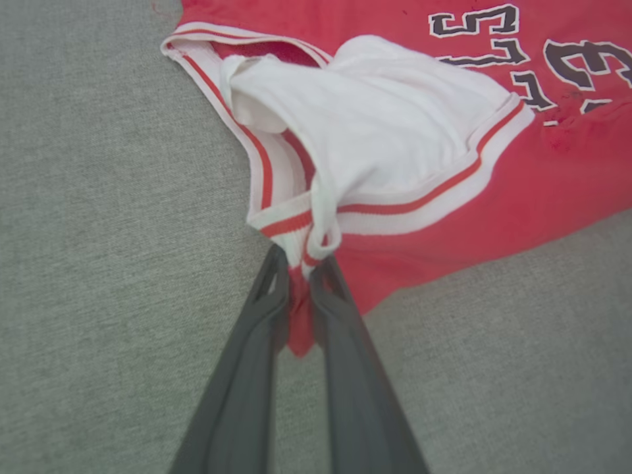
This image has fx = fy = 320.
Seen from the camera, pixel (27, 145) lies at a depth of 6 inches.
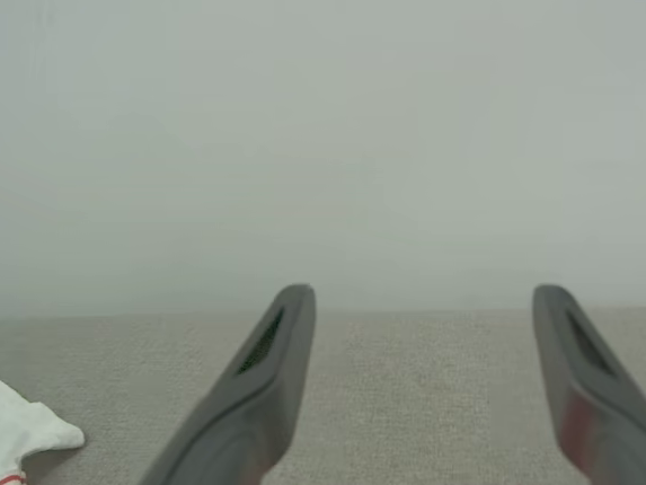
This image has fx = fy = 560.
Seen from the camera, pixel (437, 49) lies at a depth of 21 inches.
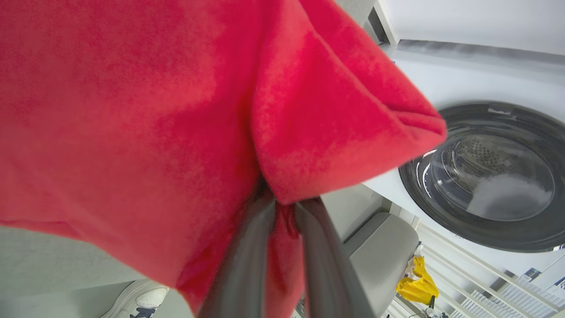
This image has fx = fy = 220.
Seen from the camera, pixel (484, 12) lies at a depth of 20 inches.
